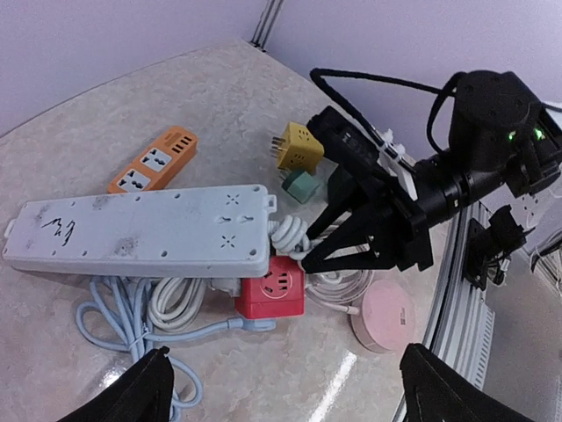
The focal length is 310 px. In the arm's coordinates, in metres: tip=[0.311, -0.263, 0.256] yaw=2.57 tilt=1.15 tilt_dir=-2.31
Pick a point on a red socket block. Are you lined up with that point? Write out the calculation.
Red socket block: at (274, 294)
Where the gripper would land if it went straight down: (206, 399)
Error right in the picture ≈ 0.042 m
Error up in the picture ≈ 0.089 m
Picture right, in the arm's axes = (cos(yaw), sin(yaw)) = (cos(2.57), sin(2.57)) = (-0.841, 0.541)
Picture up, in the arm's axes = (-sin(yaw), cos(yaw)) = (-0.541, -0.841)
Move = error right × picture right + error up × picture up = 0.042 × (-0.841, 0.541) + 0.089 × (-0.541, -0.841) = (-0.083, -0.052) m
Goal = tip + move = (0.311, -0.263) + (-0.083, -0.052) = (0.228, -0.315) m
Length of the move = √((-0.083)² + (-0.052)²) = 0.098 m
Lined up (within 0.02 m)? 0.098 ≥ 0.02, so no
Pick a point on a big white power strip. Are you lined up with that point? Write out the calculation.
Big white power strip: at (202, 232)
Where the gripper would land if it went straight down: (206, 399)
Error right in the picture ≈ -0.029 m
Error up in the picture ≈ 0.121 m
Picture right, in the arm's axes = (cos(yaw), sin(yaw)) = (cos(2.57), sin(2.57)) = (-0.841, 0.541)
Picture up, in the arm's axes = (-sin(yaw), cos(yaw)) = (-0.541, -0.841)
Move = error right × picture right + error up × picture up = -0.029 × (-0.841, 0.541) + 0.121 × (-0.541, -0.841) = (-0.041, -0.117) m
Goal = tip + move = (0.311, -0.263) + (-0.041, -0.117) = (0.270, -0.380) m
Length of the move = √((-0.041)² + (-0.117)²) = 0.124 m
Lined up (within 0.02 m)? 0.124 ≥ 0.02, so no
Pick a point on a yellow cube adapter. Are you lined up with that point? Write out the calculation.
Yellow cube adapter: at (297, 149)
Where the gripper would land if it went straight down: (206, 399)
Error right in the picture ≈ 0.097 m
Error up in the picture ≈ 0.357 m
Picture right, in the arm's axes = (cos(yaw), sin(yaw)) = (cos(2.57), sin(2.57)) = (-0.841, 0.541)
Picture up, in the arm's axes = (-sin(yaw), cos(yaw)) = (-0.541, -0.841)
Move = error right × picture right + error up × picture up = 0.097 × (-0.841, 0.541) + 0.357 × (-0.541, -0.841) = (-0.275, -0.248) m
Goal = tip + move = (0.311, -0.263) + (-0.275, -0.248) = (0.036, -0.511) m
Length of the move = √((-0.275)² + (-0.248)²) = 0.370 m
Lined up (within 0.02 m)? 0.370 ≥ 0.02, so no
